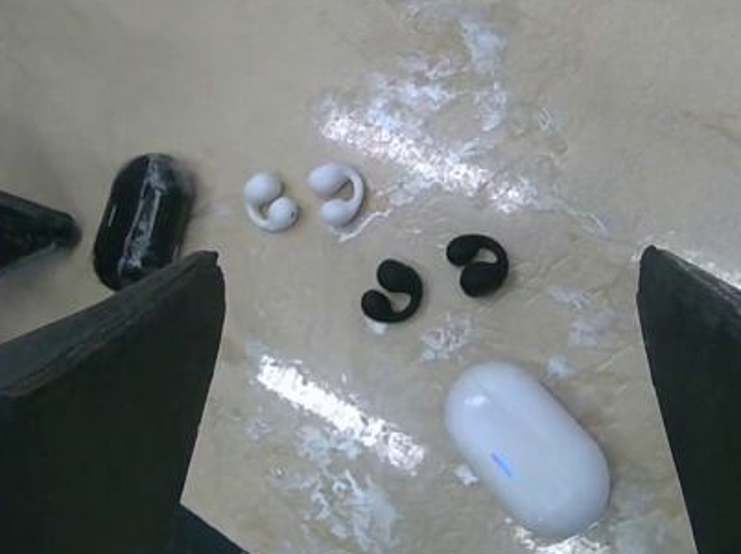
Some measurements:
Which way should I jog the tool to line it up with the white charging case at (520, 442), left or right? right
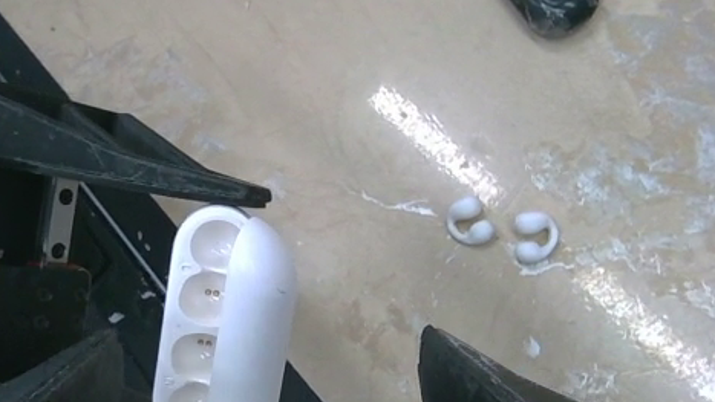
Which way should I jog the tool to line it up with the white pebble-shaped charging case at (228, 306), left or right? left
